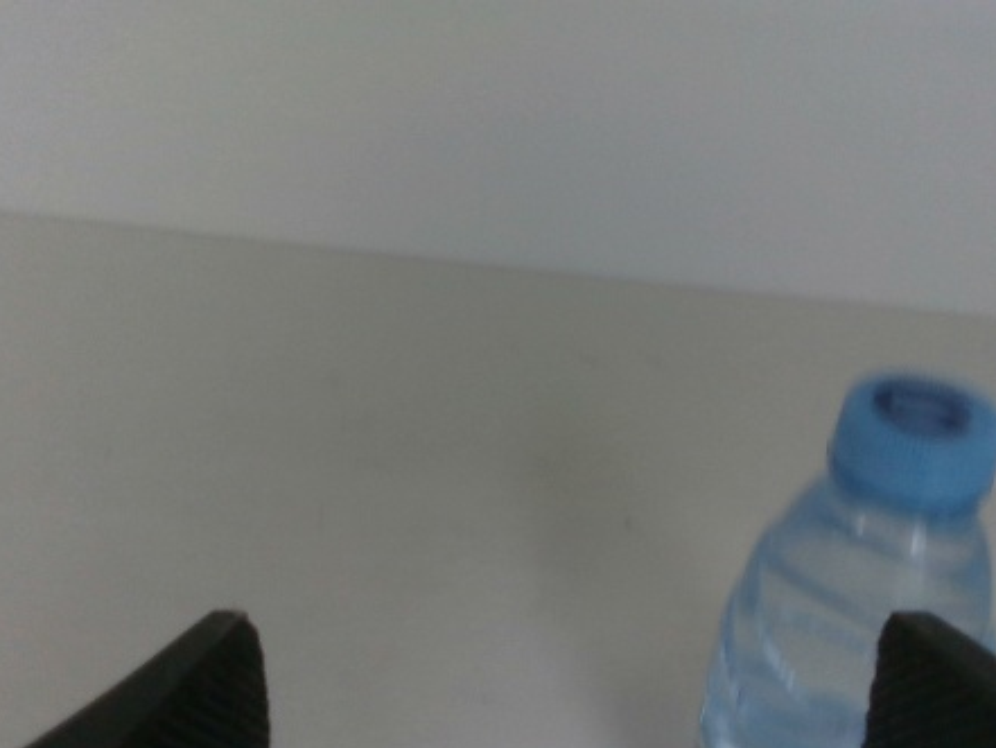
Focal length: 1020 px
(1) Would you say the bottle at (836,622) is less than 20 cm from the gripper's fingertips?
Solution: yes
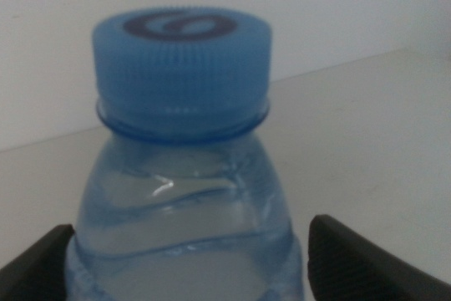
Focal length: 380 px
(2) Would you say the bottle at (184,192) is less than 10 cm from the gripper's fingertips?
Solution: no
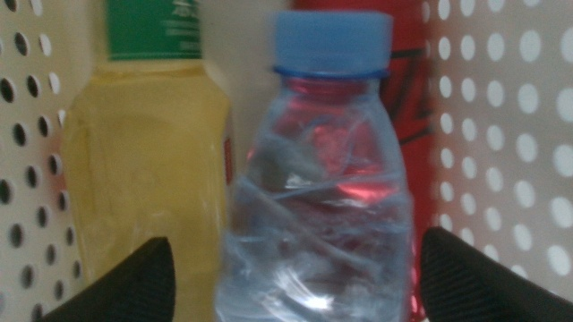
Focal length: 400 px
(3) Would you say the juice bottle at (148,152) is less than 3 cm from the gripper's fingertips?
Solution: no
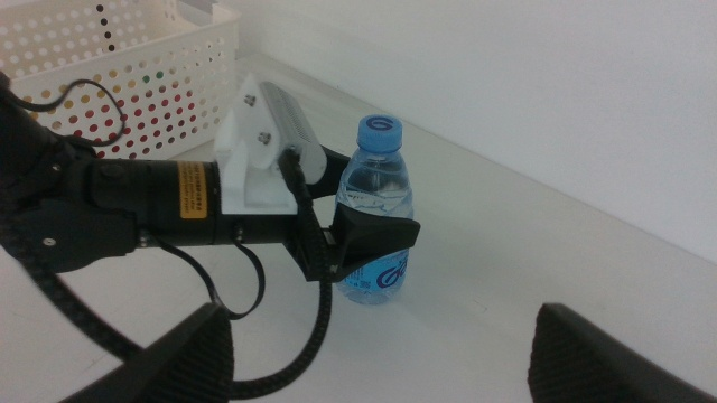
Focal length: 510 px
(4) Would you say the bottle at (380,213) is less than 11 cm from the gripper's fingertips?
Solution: no
